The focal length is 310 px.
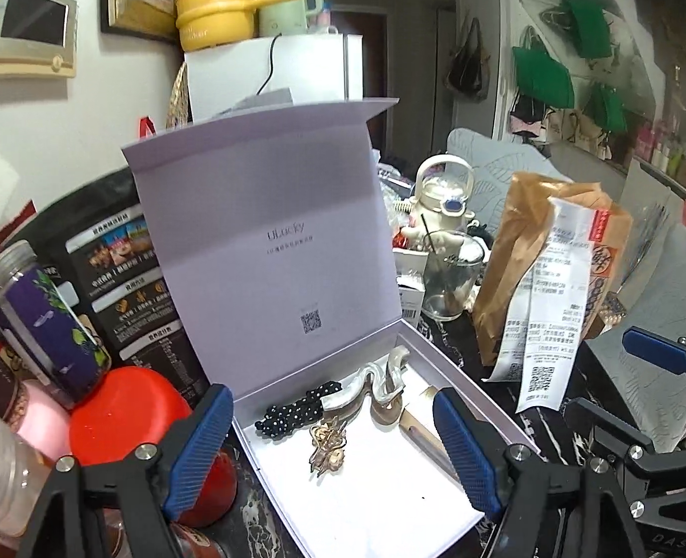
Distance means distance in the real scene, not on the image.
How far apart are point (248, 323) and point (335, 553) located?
23.0 cm

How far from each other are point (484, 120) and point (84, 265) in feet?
7.271

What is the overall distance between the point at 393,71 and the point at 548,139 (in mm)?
2208

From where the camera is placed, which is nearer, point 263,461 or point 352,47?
point 263,461

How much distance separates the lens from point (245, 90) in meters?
0.719

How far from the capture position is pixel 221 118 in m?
0.175

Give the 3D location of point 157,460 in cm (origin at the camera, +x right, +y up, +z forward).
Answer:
(-5.1, -4.9, 6.2)

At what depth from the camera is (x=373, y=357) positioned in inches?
14.21

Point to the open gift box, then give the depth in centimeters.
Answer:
(382, 494), 24.3 centimeters

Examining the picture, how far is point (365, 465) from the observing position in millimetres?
268

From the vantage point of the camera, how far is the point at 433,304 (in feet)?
1.450

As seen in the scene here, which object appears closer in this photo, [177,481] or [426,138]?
[177,481]

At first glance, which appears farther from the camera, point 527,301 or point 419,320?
point 419,320

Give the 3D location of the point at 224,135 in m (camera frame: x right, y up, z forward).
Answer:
(-0.088, 0.111, 0.204)

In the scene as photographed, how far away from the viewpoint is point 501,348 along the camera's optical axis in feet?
1.007

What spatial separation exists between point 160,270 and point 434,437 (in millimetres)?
290

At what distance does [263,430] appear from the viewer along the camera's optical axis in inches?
10.96

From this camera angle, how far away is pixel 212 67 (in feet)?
2.146
